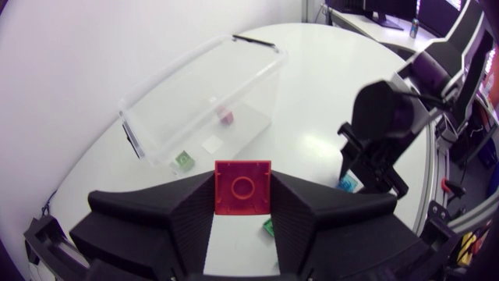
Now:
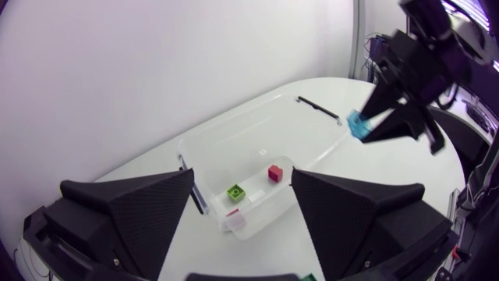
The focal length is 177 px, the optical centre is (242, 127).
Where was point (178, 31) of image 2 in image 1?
[116, 6]
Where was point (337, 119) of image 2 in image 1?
[273, 46]
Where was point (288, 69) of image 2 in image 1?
[236, 21]
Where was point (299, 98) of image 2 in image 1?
[234, 37]
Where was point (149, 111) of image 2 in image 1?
[102, 88]
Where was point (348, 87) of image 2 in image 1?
[301, 30]
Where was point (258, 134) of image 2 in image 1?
[199, 80]
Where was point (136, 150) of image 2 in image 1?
[99, 130]
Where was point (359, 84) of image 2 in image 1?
[314, 27]
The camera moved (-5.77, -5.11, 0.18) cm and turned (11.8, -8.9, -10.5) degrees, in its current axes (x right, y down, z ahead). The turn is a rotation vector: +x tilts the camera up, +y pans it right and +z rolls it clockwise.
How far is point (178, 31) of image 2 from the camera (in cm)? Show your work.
Same point in image 1: (116, 6)
Lens distortion: too large to triangulate
Depth ≈ 46.0 cm
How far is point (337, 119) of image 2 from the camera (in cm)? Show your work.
Same point in image 1: (273, 46)
Lens distortion: too large to triangulate
Depth ≈ 29.9 cm
